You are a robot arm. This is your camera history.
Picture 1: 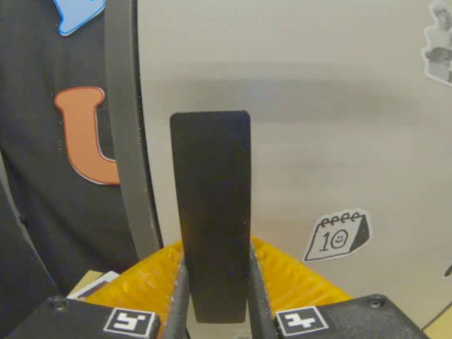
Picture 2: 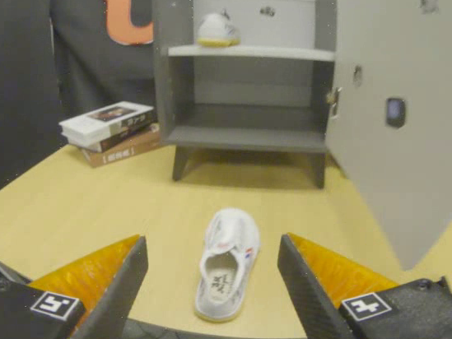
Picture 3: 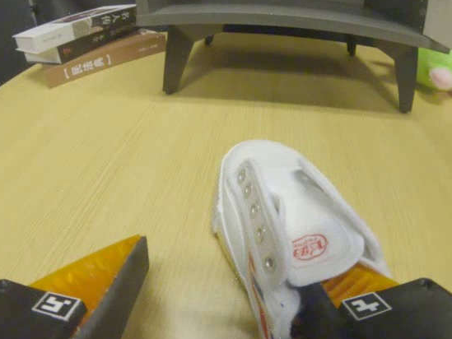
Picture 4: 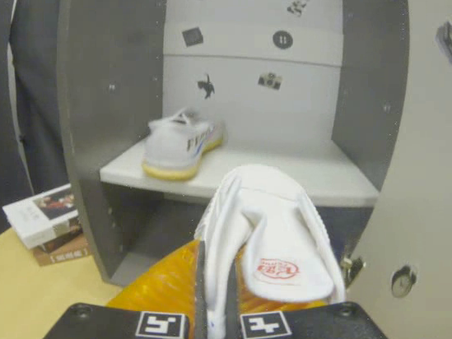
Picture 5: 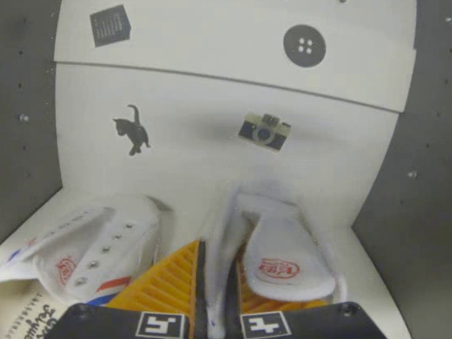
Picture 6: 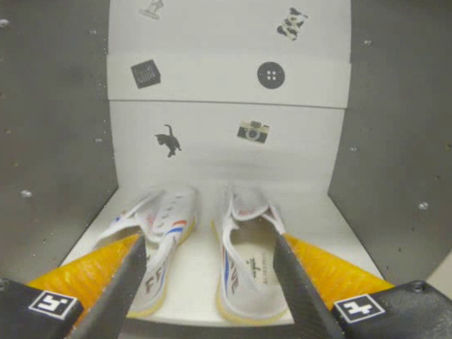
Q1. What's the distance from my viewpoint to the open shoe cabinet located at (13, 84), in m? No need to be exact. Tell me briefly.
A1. Roughly 0.15 m.

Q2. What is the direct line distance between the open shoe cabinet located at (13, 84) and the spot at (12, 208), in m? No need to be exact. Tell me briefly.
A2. Just about 0.12 m.

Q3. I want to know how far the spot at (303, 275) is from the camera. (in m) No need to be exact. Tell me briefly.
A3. The depth is 0.11 m.

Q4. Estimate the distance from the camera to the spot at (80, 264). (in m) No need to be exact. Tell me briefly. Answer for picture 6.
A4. About 0.11 m from the camera.

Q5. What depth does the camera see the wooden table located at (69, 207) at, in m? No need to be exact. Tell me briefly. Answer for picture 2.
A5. Around 0.49 m.

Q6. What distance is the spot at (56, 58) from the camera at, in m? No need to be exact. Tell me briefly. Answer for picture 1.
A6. Somewhere near 0.56 m.

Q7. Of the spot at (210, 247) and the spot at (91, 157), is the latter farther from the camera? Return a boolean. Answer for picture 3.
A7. true

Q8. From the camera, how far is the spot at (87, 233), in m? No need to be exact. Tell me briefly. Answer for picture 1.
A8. The camera is 0.69 m from the spot at (87, 233).

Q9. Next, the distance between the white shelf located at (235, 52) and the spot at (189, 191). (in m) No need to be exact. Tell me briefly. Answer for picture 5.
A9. My estimate is 0.15 m.

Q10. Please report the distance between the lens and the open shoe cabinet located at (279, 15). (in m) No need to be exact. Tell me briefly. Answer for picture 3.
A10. 0.24 m from the camera.

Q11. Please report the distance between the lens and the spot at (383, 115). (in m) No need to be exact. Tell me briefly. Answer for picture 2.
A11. Close to 0.29 m.

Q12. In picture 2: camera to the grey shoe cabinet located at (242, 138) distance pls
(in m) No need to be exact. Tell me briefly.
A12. About 0.56 m.

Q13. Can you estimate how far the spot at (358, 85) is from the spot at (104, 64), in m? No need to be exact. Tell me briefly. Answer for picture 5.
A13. They're about 0.22 m apart.

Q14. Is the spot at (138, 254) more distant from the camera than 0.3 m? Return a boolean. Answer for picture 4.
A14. true

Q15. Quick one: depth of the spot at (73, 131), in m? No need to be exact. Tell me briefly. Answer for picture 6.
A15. About 0.26 m from the camera.

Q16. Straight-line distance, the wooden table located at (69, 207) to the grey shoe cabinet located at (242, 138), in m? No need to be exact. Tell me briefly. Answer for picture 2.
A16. I'd say 0.41 m.

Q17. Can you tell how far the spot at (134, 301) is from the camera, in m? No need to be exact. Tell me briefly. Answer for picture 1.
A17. Roughly 0.08 m from the viewpoint.

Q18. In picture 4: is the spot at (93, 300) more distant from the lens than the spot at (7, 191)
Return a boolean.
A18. false

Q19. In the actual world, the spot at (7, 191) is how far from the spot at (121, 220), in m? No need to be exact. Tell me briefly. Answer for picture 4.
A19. approx 0.77 m

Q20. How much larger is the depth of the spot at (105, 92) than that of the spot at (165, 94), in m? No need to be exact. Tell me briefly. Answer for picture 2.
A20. by 0.45 m

